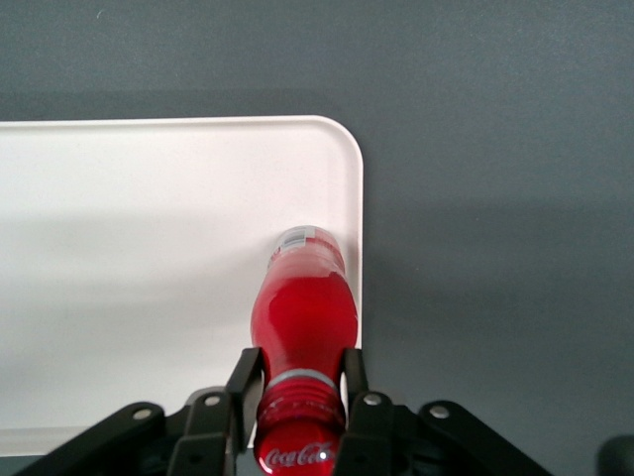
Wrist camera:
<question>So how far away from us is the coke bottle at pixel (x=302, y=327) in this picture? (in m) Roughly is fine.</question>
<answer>It's about 0.16 metres away.</answer>
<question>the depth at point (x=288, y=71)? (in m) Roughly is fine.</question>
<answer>Close to 0.26 metres.</answer>
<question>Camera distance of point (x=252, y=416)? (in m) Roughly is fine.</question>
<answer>It's about 0.13 metres away.</answer>
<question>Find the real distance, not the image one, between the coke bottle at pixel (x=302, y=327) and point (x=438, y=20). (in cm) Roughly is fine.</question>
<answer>That's roughly 23 centimetres.</answer>
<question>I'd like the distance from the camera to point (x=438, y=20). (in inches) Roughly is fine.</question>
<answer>I'd estimate 10 inches.</answer>
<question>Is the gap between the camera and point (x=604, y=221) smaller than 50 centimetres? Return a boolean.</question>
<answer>true</answer>
